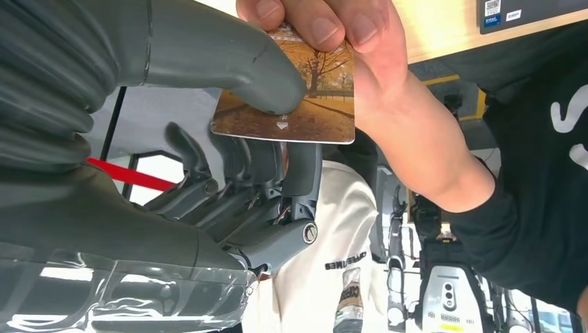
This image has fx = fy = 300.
Input: Which is nearest the camera out of the spot at (428, 207) and the spot at (343, 183)?
Output: The spot at (343, 183) sits closer.
Input: Give me the range from the camera to the spot at (391, 234). In meters, please.
Output: The camera is 1.51 m from the spot at (391, 234).
Input: I need the actual distance from the spot at (391, 234) to the spot at (343, 183), not the on-screen one. In meters, please.
Output: ~0.85 m
